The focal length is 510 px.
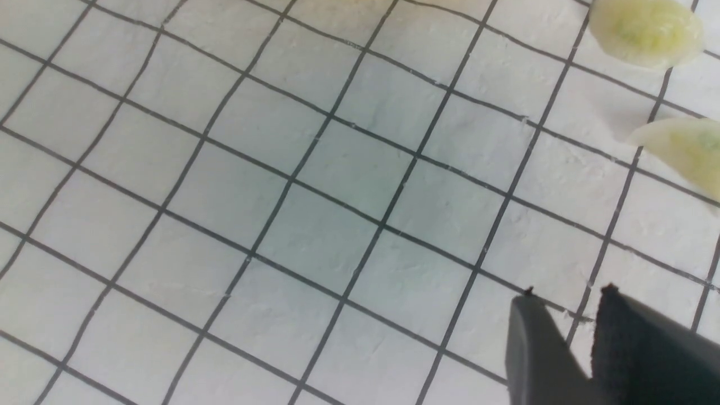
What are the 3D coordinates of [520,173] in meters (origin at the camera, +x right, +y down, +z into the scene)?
(0.073, -0.019, 0.248)

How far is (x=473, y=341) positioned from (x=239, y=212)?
0.404ft

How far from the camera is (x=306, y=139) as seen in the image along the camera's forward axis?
253mm

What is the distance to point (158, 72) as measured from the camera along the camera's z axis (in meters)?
0.26

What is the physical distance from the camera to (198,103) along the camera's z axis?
0.26m

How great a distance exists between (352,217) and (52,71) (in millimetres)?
174

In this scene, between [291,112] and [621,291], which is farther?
[291,112]

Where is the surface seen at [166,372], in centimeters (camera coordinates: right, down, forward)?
(-8.8, 7.0, 22.3)

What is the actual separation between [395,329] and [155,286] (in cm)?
11.1

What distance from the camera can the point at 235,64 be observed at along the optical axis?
0.27 m

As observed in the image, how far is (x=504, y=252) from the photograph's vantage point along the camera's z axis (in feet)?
0.78

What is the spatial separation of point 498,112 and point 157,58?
0.18 meters

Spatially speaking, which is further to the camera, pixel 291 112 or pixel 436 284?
pixel 291 112

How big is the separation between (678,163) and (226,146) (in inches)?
8.57

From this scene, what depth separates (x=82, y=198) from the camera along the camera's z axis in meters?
0.24

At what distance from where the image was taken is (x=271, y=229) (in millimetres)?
240

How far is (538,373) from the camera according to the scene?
85mm

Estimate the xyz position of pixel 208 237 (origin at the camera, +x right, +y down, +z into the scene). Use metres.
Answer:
(-0.076, 0.012, 0.239)

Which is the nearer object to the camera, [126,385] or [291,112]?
[126,385]

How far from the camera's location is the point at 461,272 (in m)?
0.23

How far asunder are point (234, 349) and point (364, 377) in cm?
5.8
